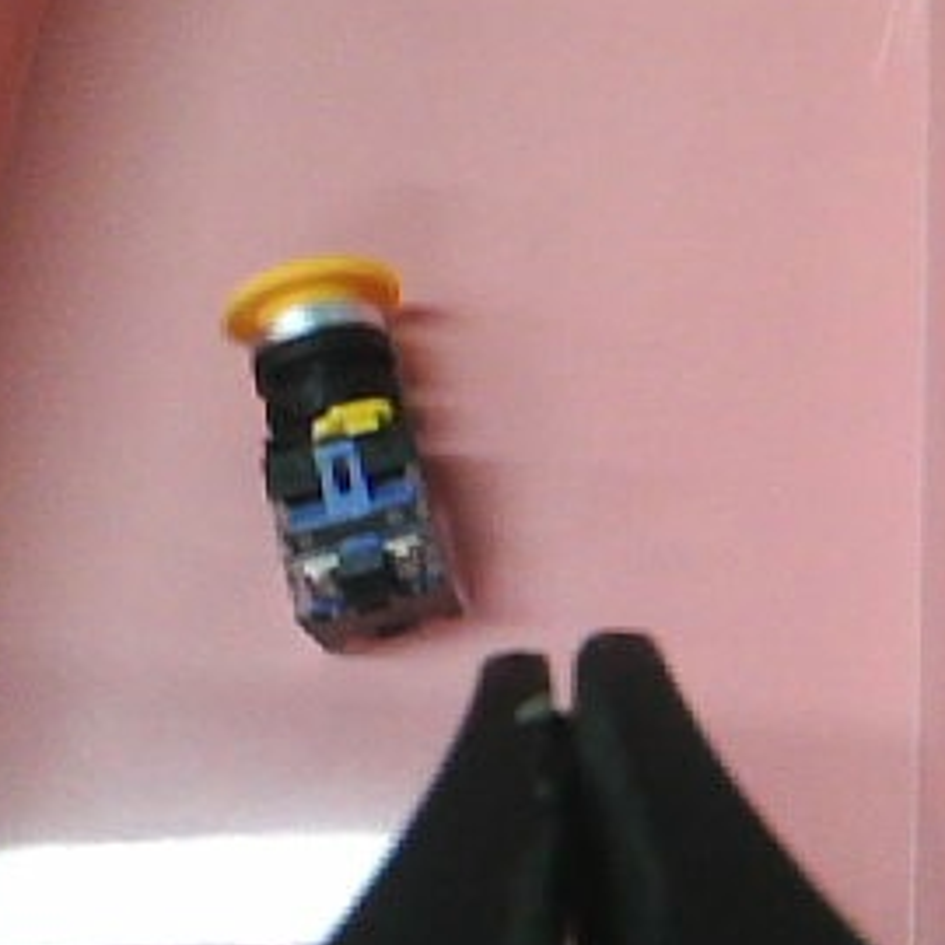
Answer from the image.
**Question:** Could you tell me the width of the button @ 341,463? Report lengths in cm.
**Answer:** ~3cm

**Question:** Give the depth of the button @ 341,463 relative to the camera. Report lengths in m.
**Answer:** ~0.33m

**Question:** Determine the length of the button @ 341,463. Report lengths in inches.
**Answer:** ~3in

